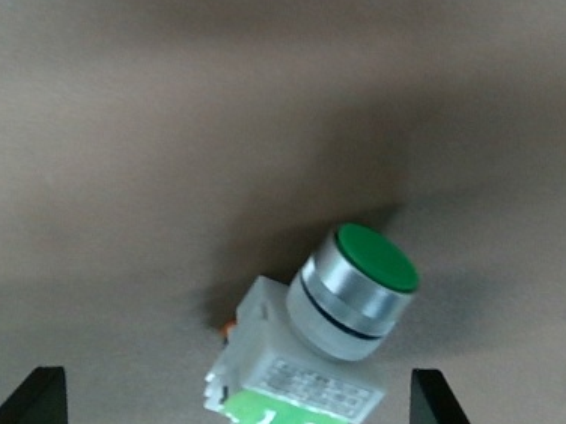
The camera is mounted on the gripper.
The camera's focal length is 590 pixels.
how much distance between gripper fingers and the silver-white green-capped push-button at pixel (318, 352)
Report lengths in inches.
Around 1.1 inches.
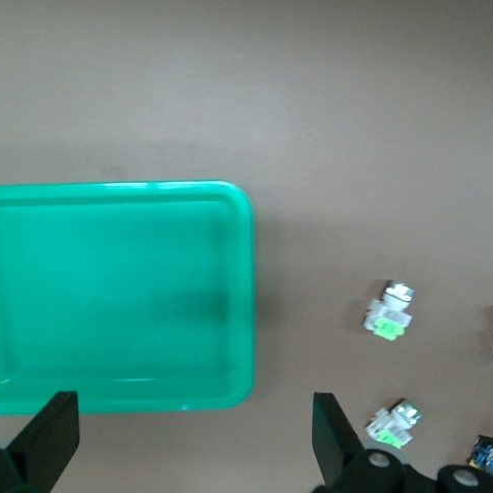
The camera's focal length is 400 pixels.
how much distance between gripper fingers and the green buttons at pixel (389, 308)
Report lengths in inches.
Around 14.0 inches.
